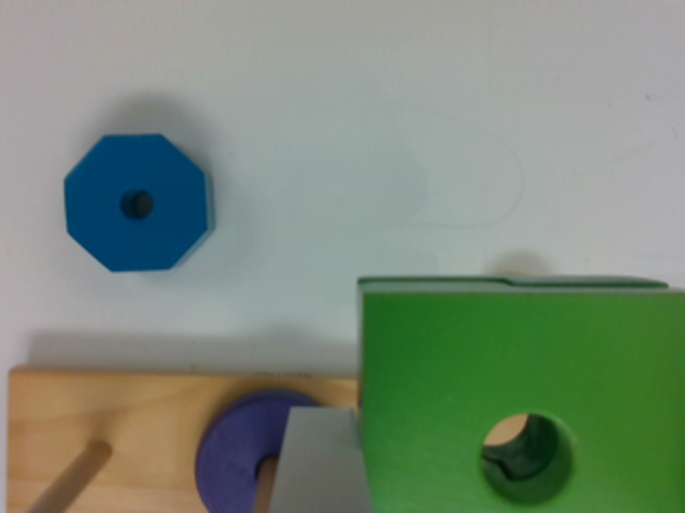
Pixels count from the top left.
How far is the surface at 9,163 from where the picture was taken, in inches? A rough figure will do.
14
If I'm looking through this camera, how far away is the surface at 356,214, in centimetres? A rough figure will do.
36
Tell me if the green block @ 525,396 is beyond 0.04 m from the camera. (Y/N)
Y
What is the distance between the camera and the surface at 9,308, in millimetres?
358
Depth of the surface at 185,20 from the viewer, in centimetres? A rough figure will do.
35
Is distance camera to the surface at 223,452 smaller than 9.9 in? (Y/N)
N
